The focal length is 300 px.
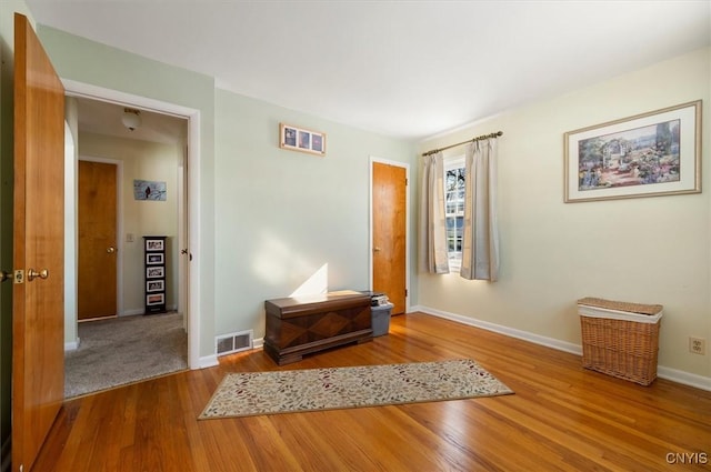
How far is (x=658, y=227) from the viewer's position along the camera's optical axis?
94.3 inches

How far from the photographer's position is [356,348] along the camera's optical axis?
9.92 feet

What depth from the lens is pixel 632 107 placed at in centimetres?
251

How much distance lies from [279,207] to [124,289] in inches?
113

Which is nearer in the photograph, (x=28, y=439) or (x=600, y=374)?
(x=28, y=439)

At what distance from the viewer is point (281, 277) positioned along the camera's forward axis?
3.17 meters

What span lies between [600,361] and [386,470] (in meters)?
2.08

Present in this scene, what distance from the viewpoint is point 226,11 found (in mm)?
1856

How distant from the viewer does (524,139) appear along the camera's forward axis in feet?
10.5

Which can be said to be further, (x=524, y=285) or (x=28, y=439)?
(x=524, y=285)

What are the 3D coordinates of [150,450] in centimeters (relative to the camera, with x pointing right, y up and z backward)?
(-104, -109, -154)

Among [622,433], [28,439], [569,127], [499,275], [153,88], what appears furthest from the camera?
[499,275]

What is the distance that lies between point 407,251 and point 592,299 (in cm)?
217

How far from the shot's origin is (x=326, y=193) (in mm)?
3531

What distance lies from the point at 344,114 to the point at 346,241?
4.81 feet

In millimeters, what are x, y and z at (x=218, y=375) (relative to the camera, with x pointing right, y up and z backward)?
(-1074, -1096, -2387)

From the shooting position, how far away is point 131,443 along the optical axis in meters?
1.59

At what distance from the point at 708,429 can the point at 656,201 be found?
157 cm

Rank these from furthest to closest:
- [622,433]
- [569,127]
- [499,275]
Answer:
[499,275], [569,127], [622,433]

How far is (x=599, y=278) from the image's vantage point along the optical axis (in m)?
2.70

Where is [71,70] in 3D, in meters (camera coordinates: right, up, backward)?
(-1.92, 1.12, -2.07)

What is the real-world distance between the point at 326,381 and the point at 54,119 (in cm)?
237

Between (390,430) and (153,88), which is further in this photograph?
(153,88)
